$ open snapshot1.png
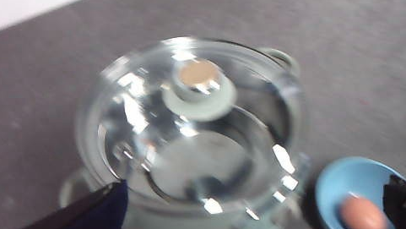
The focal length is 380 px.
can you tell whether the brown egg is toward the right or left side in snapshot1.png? right
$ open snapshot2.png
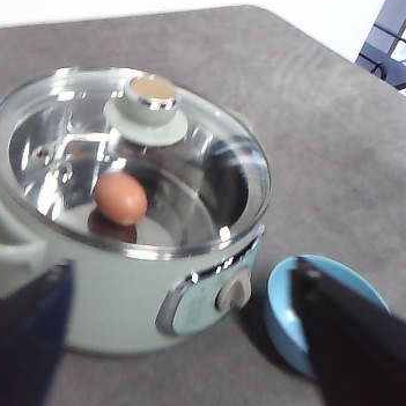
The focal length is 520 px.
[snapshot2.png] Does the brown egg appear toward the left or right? left
